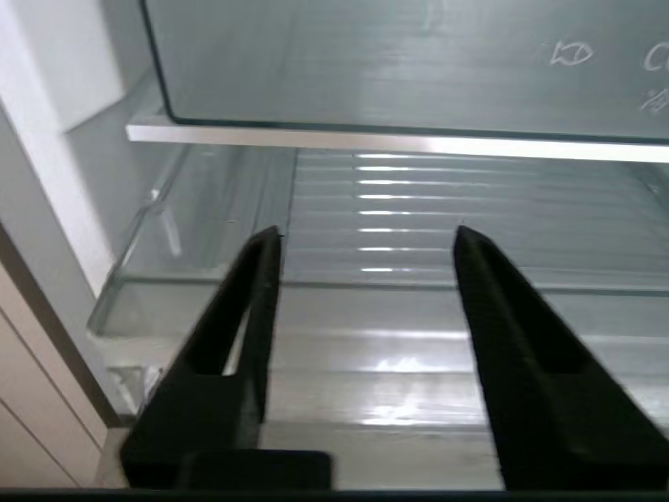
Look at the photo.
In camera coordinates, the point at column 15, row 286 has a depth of 28.2cm.
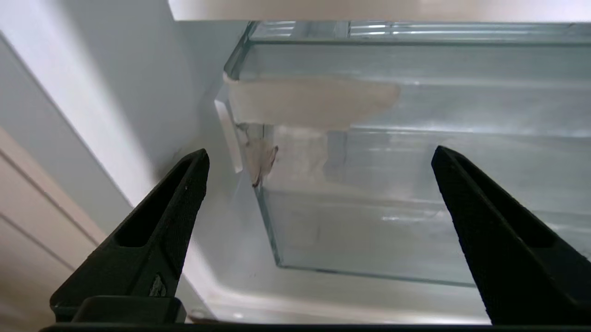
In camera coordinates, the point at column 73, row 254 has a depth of 23.8cm.
